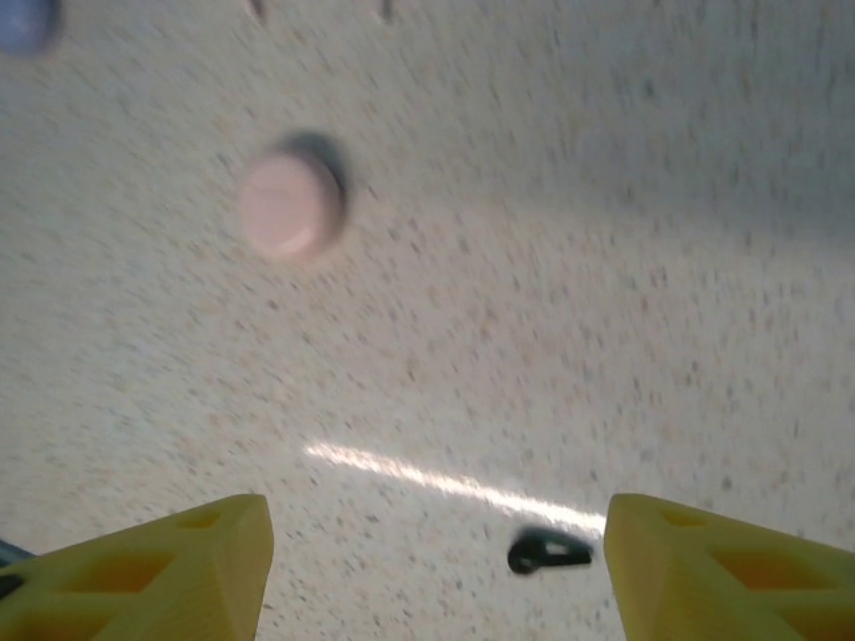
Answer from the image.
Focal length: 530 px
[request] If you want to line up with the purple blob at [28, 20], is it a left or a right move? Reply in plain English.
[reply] From the hand's current position, the purple blob at [28, 20] is to the left.
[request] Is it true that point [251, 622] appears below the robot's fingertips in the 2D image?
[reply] Yes.
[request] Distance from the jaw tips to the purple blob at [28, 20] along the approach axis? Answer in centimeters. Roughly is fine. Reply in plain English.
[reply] The along-axis distance from the fingertips to the purple blob at [28, 20] works out to 24 cm.
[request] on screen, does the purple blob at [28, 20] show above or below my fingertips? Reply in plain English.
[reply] In the picture, the purple blob at [28, 20] is above the fingertips.
